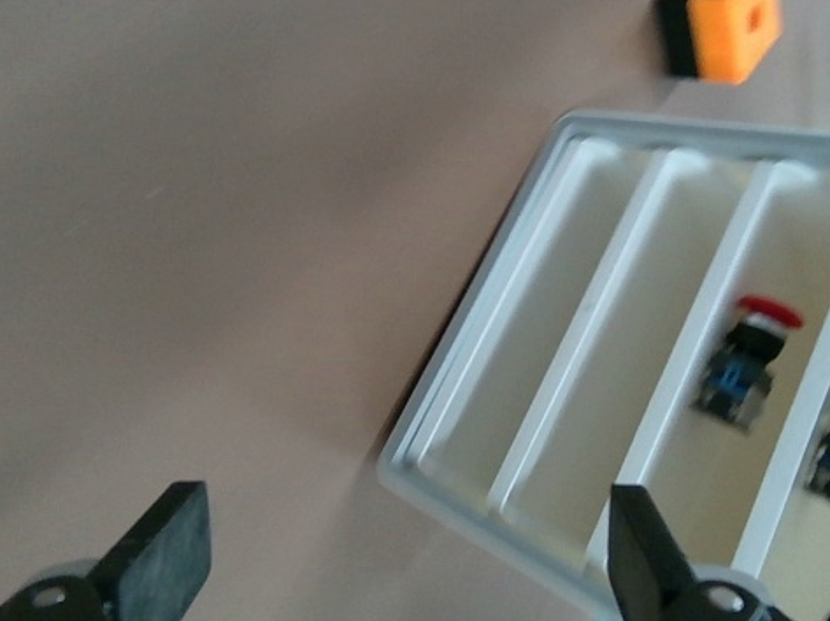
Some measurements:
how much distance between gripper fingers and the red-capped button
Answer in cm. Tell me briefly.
The fingertips are 30.2 centimetres from the red-capped button.
